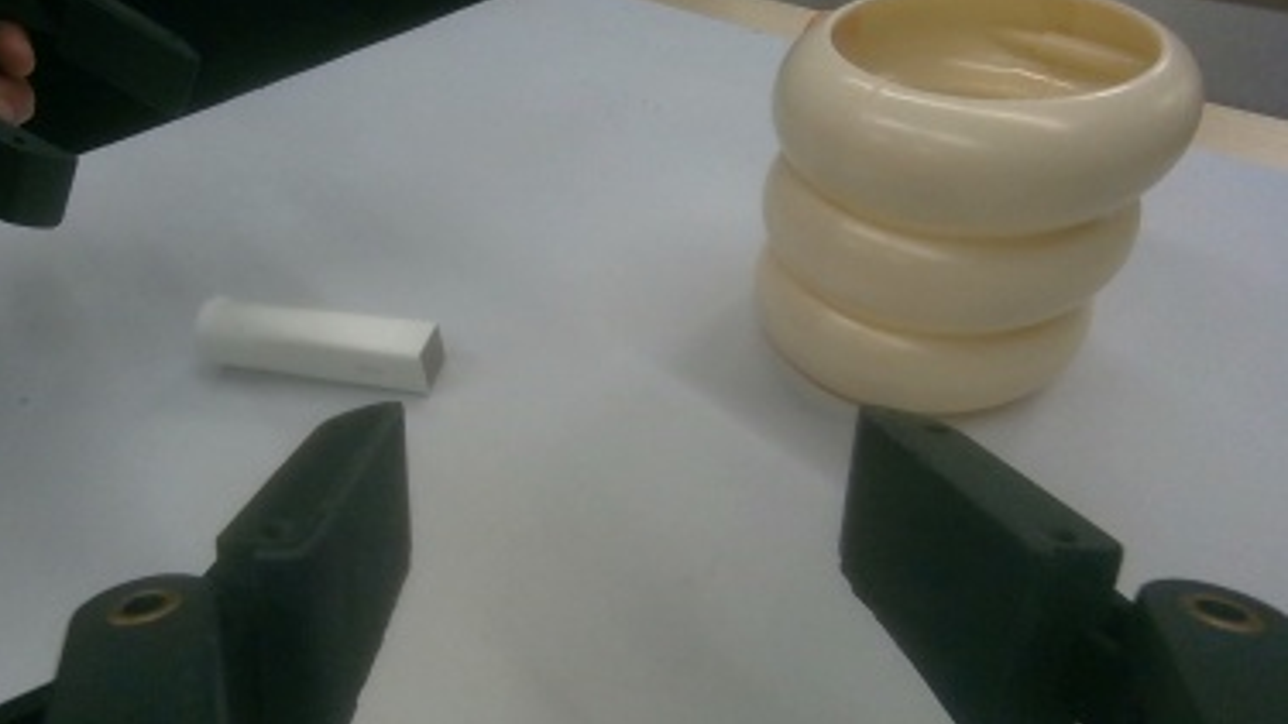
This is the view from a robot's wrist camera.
Does the white tube span more than 1 centimetre in width?
A) No
B) Yes
B

Assuming the camera doesn't move, which way should the cream ribbed cup be pushed sideways so it sits in the horizontal centre of the image?
A) left
B) right
A

Direction in the image for moving the cream ribbed cup to the white tube? Pick up or down.
A) down
B) up
A

From the camera's view, does the white tube sit to the right or to the left of the cream ribbed cup?
A) left
B) right
A

Thinking about the cream ribbed cup, would the white tube need to go farther away from the camera or closer to the camera to end up in the same spot?
A) farther
B) closer
B

